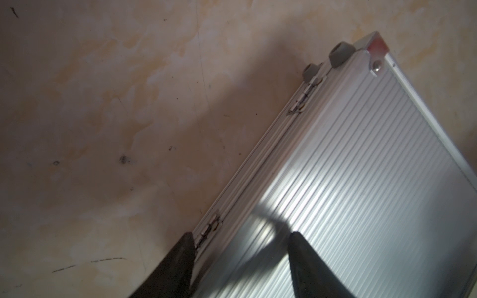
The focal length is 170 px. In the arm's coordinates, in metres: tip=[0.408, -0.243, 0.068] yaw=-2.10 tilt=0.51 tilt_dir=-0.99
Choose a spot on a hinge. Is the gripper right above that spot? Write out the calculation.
Hinge: pixel (210, 228)
Spot straight below the gripper: (238, 241)
Offset right in the image ≈ -0.015 m
Offset up in the image ≈ 0.004 m
Image right, in the arm's axes = (cos(yaw), sin(yaw)) = (cos(-2.10), sin(-2.10)) = (-0.505, -0.863)
Image up, in the arm's axes = (-sin(yaw), cos(yaw)) = (0.863, -0.505)
Move = offset right × image right + offset up × image up = -0.015 × (-0.505, -0.863) + 0.004 × (0.863, -0.505) = (0.011, 0.011) m
Target = tip + move = (0.408, -0.243) + (0.011, 0.011) = (0.419, -0.232) m
Length of the move = √(0.011² + 0.011²) = 0.016 m
Lined up (within 0.02 m)? 0.016 < 0.02, so yes
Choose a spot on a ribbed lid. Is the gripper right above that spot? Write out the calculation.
Ribbed lid: pixel (361, 167)
Spot straight below the gripper: (238, 241)
Offset right in the image ≈ 0.076 m
Offset up in the image ≈ 0.039 m
Image right, in the arm's axes = (cos(yaw), sin(yaw)) = (cos(-2.10), sin(-2.10)) = (-0.505, -0.863)
Image up, in the arm's axes = (-sin(yaw), cos(yaw)) = (0.863, -0.505)
Move = offset right × image right + offset up × image up = 0.076 × (-0.505, -0.863) + 0.039 × (0.863, -0.505) = (-0.005, -0.085) m
Target = tip + move = (0.408, -0.243) + (-0.005, -0.085) = (0.403, -0.328) m
Length of the move = √((-0.005)² + (-0.085)²) = 0.085 m
Lined up (within 0.02 m)? 0.085 ≥ 0.02, so no
